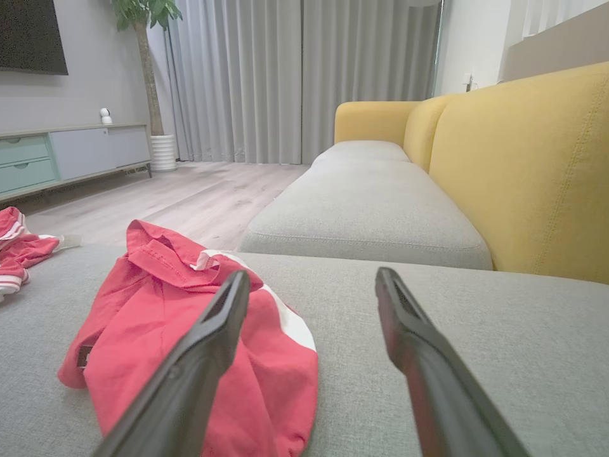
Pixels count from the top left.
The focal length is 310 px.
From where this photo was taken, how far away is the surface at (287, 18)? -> 3.502 meters.
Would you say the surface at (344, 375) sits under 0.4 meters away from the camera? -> Yep.
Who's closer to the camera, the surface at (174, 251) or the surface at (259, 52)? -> The surface at (174, 251).
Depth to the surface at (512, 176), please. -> 0.651 meters.
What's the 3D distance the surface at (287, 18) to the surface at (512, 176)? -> 3.616 meters.
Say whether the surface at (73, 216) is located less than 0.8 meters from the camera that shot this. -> Nope.
